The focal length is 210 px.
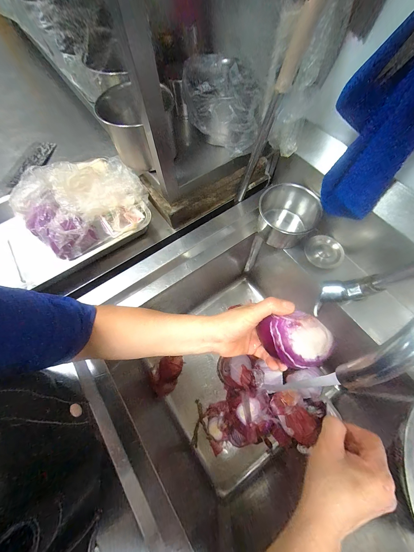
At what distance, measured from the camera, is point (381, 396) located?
0.48 m

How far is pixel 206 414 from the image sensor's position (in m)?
0.61

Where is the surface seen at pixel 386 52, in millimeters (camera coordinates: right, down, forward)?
(224, -279, 269)

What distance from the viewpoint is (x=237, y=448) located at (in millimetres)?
558

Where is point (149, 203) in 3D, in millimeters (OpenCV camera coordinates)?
(-133, -167, 495)

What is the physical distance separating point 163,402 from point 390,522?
1.656 feet

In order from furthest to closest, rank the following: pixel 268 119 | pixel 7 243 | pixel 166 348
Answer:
pixel 7 243
pixel 268 119
pixel 166 348

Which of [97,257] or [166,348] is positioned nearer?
[166,348]

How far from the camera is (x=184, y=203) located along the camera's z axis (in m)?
0.49

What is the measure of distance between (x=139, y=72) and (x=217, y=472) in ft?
3.02

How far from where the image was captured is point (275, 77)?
0.38 meters

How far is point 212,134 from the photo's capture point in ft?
1.50

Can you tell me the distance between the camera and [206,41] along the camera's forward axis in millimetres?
416

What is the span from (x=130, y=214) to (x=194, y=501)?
689mm

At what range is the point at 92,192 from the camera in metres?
0.47

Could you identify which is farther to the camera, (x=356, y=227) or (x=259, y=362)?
(x=259, y=362)

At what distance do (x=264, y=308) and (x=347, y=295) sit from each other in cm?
23.2

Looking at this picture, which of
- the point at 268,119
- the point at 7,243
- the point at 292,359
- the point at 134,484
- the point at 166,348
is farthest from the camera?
the point at 7,243

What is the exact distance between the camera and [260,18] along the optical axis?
42.0 cm

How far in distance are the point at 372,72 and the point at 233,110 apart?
0.710 feet

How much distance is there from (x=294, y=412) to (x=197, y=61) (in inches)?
32.65

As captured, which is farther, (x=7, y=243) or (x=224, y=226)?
(x=7, y=243)

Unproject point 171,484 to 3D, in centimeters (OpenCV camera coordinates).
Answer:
(-8.8, 51.8, 53.4)
